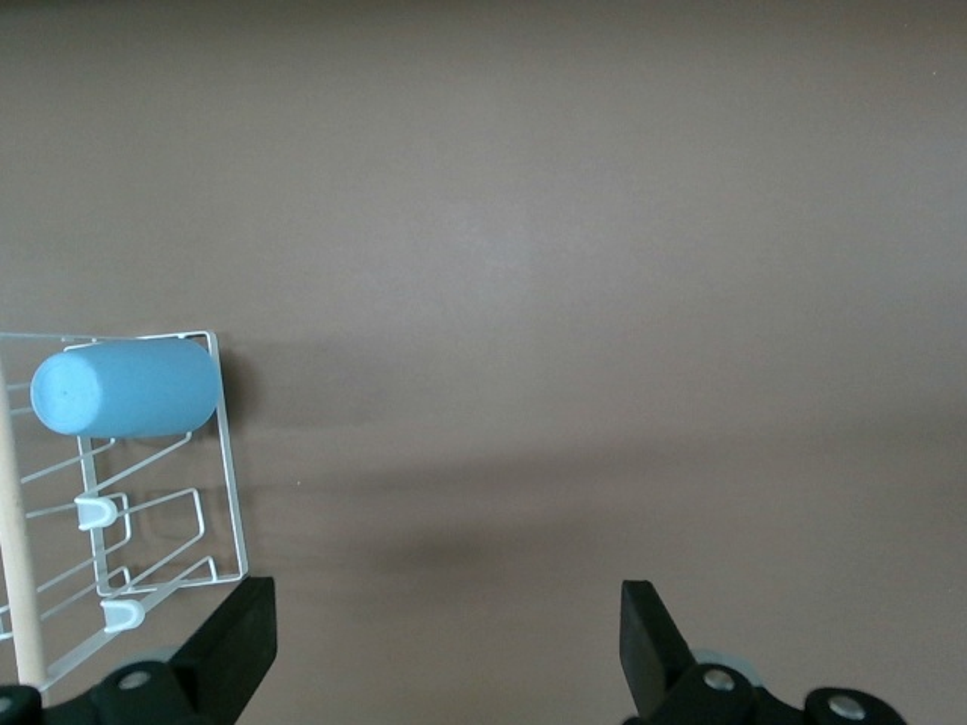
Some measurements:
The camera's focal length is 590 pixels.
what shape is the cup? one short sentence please it's roughly a cylinder.
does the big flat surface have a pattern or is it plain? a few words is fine plain, with soft shadows
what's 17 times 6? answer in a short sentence 17 times 6 is 102.
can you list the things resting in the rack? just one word cup
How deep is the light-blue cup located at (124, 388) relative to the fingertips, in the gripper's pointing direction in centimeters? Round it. 24
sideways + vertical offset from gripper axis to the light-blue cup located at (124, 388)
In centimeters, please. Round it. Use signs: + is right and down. [-24, -3]
